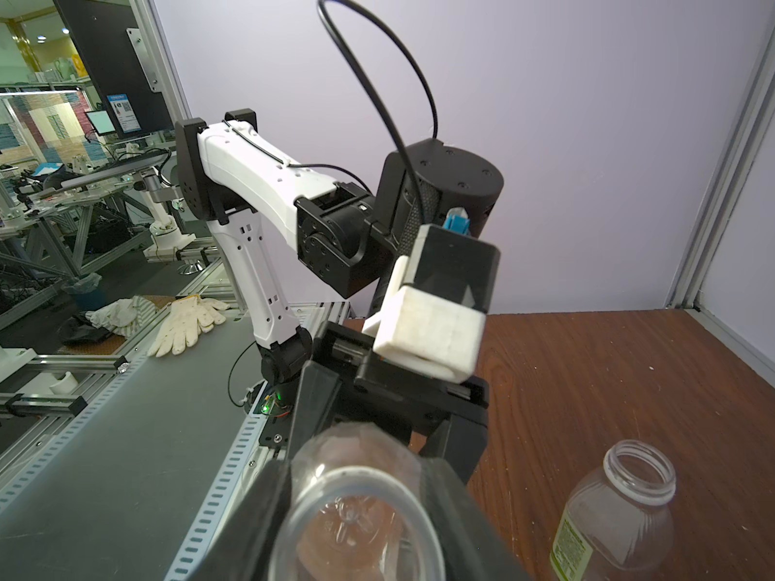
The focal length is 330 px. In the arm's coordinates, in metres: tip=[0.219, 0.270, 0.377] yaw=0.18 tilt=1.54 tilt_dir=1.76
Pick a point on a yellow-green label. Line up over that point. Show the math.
Yellow-green label: pixel (569, 555)
Going straight down, the gripper lands: below the image
Gap right in the image ~ 0.177 m
Gap up in the image ~ 0.101 m
Image right, in the arm's axes = (cos(yaw), sin(yaw)) = (cos(0.18), sin(0.18)) = (0.984, 0.179)
Image up, in the arm's axes = (-sin(yaw), cos(yaw)) = (-0.179, 0.984)
Move = gap right * image right + gap up * image up = 0.177 * (0.984, 0.179) + 0.101 * (-0.179, 0.984) = (0.156, 0.131) m
Target = tip + move = (0.219, 0.270) + (0.156, 0.131) = (0.375, 0.401) m
Length of the move = sqrt(0.156**2 + 0.131**2) = 0.204 m
Lined up already (within 0.02 m)? 0.204 >= 0.02, so no
